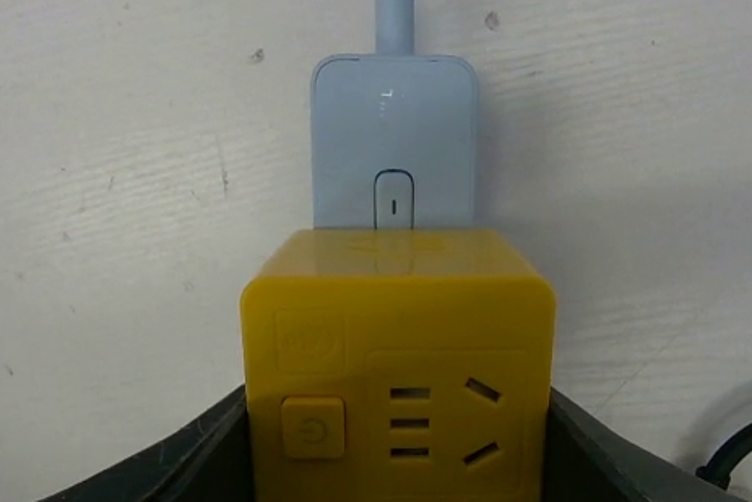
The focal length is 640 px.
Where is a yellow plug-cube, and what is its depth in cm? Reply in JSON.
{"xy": [398, 346], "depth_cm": 11.8}
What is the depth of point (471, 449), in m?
0.125
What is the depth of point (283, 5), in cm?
20.0
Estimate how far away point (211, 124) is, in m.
0.214
